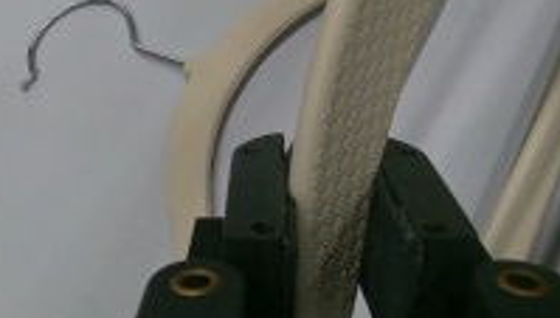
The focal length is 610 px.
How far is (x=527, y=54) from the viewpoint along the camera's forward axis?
0.669 ft

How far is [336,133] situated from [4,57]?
0.219 meters

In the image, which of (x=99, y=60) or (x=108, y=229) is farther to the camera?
(x=99, y=60)

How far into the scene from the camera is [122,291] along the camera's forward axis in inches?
7.68

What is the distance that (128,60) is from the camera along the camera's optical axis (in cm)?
24.1

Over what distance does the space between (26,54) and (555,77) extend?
0.672 ft

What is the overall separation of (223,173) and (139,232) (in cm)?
3.4

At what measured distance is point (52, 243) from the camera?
0.687 ft

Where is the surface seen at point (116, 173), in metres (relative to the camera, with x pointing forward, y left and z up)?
(0.217, 0.059, -0.005)

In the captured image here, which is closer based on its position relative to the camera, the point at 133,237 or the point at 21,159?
the point at 133,237

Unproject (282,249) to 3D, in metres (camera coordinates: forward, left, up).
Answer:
(0.075, 0.000, -0.011)

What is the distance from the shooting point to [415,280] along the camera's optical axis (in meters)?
0.075

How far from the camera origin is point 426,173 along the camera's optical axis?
0.090 meters

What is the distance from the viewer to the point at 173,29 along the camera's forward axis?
0.244 metres

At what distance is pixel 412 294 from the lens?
2.98 inches

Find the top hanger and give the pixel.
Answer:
[370,97]

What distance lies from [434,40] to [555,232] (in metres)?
0.077

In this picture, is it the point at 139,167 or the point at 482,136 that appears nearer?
the point at 482,136
